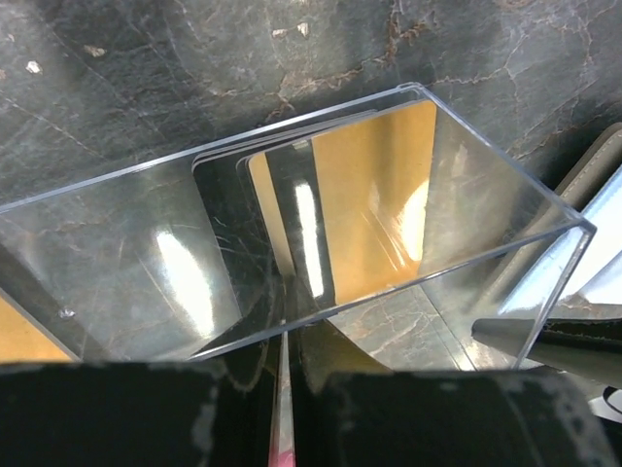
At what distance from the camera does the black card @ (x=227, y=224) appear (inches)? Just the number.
5.2
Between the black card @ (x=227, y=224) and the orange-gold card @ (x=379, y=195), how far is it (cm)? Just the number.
5.0
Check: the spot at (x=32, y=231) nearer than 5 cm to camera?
no
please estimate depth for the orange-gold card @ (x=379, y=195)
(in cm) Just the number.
14.1
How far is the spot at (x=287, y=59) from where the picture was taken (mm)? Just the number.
105
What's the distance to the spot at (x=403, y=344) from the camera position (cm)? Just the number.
23.6
